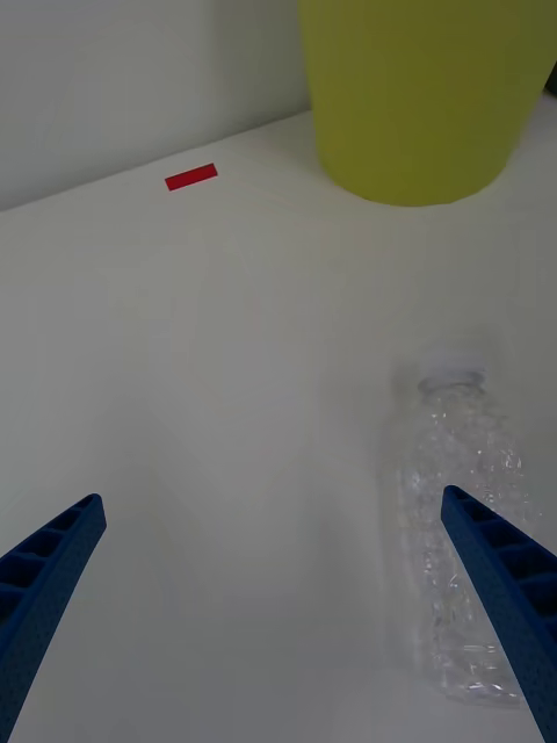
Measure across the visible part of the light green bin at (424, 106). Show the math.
Actual span ≈ 15.7 cm
Opposite edges: (311, 103), (535, 103)
Apparent span = 535 - 311 = 224 px
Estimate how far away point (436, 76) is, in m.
0.26
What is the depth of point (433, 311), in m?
0.31
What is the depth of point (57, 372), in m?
0.32
